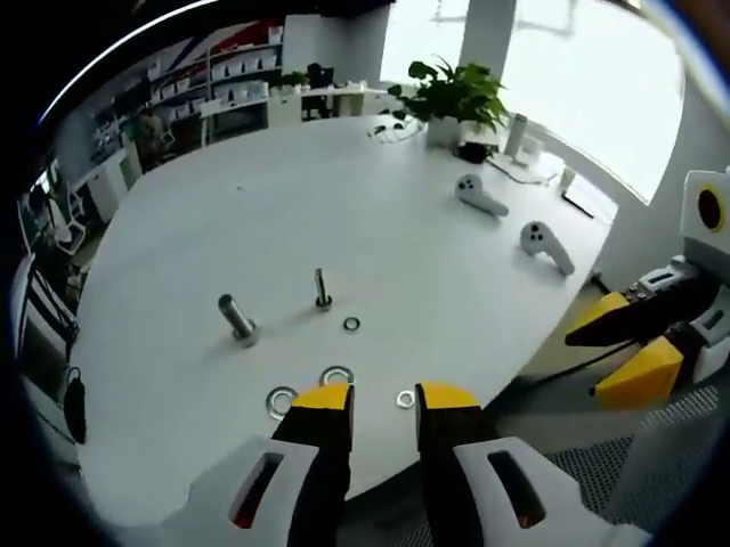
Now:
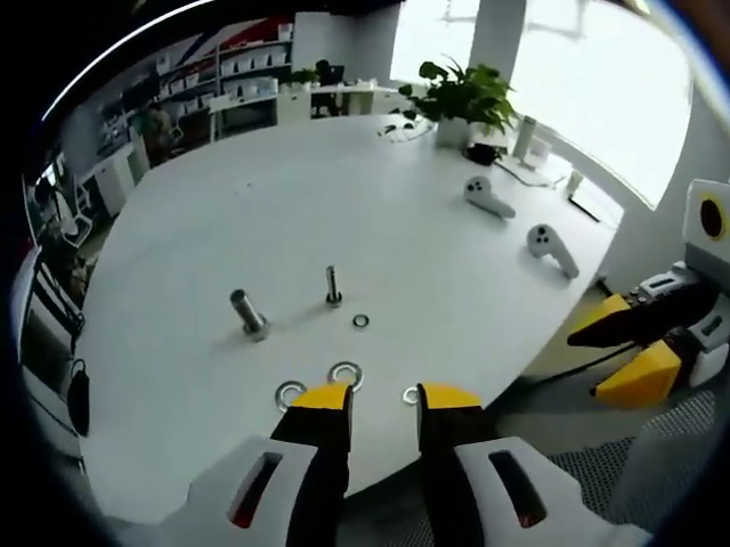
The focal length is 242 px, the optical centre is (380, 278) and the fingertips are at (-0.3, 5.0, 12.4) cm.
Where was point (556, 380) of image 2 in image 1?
[554, 379]
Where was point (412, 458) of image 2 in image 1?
[411, 460]
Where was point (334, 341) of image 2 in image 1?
[325, 345]
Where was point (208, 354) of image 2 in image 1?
[200, 361]
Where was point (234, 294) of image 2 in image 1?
[221, 299]
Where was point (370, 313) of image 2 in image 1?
[360, 316]
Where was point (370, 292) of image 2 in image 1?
[361, 294]
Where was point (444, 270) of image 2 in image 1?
[436, 270]
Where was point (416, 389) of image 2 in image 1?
[412, 390]
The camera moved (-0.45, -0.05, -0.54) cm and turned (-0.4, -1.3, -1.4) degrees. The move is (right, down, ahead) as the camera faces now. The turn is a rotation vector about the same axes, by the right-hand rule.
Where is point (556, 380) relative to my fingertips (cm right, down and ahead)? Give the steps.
In image 1: (554, 379)
Lens distortion: too large to triangulate
Depth ≈ 20.0 cm
Right of the camera ≈ 19.7 cm
Down from the camera ≈ 11.4 cm
From the fingertips = (right, down, depth) − fingertips = (19.7, 11.4, 20.0) − (-0.3, 5.0, 12.4) = (20.0, 6.4, 7.6) cm
Would closing now pinch that exact spot? no
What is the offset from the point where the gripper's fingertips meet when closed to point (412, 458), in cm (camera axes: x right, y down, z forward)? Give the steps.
In image 1: (411, 460)
Lens distortion: too large to triangulate
Depth ≈ 18.1 cm
Right of the camera ≈ 3.0 cm
Down from the camera ≈ 17.1 cm
From the fingertips = (right, down, depth) − fingertips = (3.0, 17.1, 18.1) − (-0.3, 5.0, 12.4) = (3.3, 12.1, 5.7) cm
Would closing now pinch that exact spot? no
